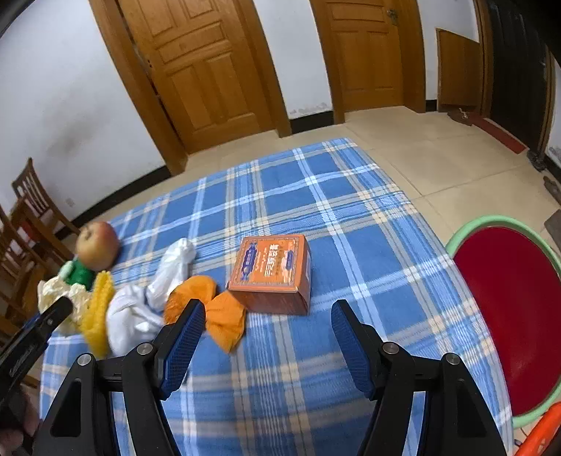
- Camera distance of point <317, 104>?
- I'd say 151.0 centimetres.
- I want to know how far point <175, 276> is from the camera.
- It's roughly 19.0 centimetres from the lens.
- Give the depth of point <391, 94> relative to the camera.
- It's about 168.9 centimetres away.
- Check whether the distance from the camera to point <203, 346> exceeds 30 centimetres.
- Nope.
